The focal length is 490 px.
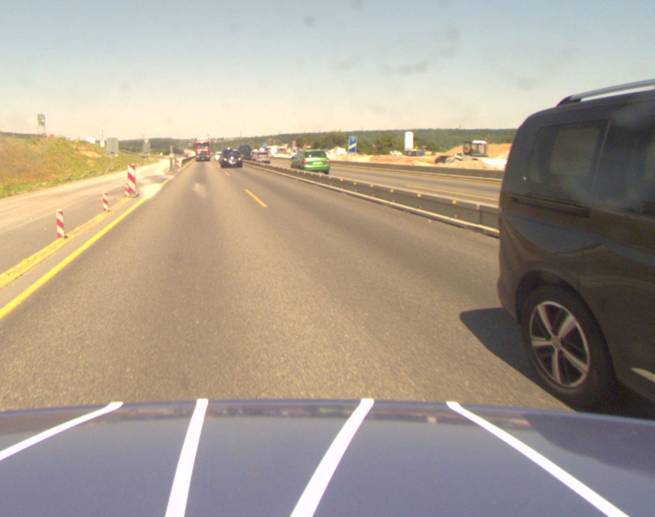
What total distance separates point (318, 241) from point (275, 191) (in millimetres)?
10441

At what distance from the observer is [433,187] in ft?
66.0

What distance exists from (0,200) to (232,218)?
11808mm

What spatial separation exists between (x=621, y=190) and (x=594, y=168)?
11.4 inches

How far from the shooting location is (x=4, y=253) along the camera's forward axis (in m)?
7.53

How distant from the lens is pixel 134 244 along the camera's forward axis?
856 centimetres

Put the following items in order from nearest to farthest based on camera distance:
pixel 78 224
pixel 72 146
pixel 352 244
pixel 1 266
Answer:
pixel 1 266 < pixel 352 244 < pixel 78 224 < pixel 72 146

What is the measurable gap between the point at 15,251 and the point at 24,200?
10304 millimetres

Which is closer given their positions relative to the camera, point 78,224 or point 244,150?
point 78,224

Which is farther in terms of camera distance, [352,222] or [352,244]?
[352,222]

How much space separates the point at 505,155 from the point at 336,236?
594 centimetres

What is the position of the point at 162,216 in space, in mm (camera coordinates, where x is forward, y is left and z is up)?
(12136, 4314, 999)

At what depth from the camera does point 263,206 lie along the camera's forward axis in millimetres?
14179

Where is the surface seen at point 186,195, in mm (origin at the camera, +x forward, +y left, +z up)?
(17488, 5294, 2210)

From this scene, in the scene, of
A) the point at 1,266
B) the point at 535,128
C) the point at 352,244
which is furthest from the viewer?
the point at 352,244

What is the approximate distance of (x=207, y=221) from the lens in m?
11.2

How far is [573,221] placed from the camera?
3.79 m

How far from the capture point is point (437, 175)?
26.4 m

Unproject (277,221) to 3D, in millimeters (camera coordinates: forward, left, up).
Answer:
(11566, 1244, 852)

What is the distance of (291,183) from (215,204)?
28.4ft

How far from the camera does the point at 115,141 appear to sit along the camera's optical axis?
156 ft

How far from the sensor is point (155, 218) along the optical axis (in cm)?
1162

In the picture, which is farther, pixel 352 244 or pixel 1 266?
pixel 352 244
